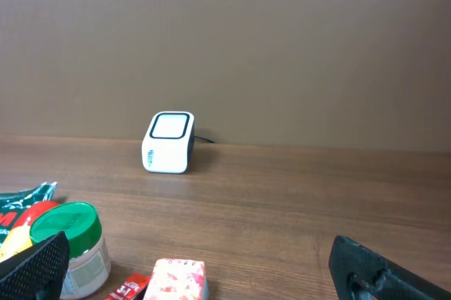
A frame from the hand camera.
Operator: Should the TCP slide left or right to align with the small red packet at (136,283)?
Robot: left
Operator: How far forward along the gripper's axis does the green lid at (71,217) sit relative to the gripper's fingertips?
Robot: 15 cm
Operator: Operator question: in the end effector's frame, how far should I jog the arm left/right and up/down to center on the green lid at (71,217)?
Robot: 13 cm to the left, 11 cm down
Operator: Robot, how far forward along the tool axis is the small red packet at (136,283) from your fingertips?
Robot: 13 cm
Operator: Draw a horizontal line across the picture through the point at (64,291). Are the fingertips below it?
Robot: no
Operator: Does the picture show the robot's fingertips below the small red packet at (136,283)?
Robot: no
